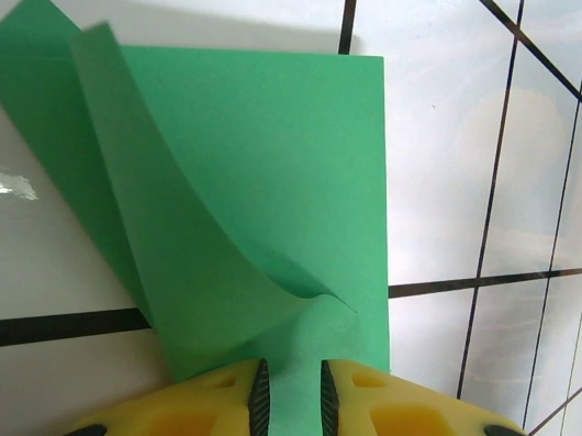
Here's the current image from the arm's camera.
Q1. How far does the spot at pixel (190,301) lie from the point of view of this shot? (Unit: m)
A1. 0.08

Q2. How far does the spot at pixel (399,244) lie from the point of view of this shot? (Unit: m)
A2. 0.13

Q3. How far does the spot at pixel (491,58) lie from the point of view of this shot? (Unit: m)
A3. 0.16

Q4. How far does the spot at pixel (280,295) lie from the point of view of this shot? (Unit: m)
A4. 0.09

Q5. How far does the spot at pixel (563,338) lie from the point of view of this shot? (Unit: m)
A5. 0.29

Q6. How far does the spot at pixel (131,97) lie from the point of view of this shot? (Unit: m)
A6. 0.07

